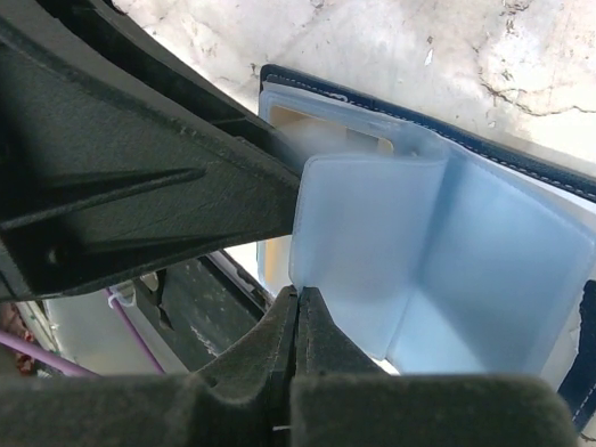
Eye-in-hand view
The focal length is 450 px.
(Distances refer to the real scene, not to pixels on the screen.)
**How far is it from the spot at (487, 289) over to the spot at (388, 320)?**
Roughly 0.043m

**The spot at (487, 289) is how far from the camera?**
Roughly 0.124m

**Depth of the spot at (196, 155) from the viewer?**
Roughly 0.115m

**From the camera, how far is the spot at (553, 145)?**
Roughly 0.118m

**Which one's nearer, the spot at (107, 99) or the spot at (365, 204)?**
The spot at (107, 99)

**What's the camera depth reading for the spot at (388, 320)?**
Roughly 0.158m

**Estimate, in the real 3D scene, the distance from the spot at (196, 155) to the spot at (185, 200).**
Roughly 0.013m

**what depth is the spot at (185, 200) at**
Roughly 0.121m

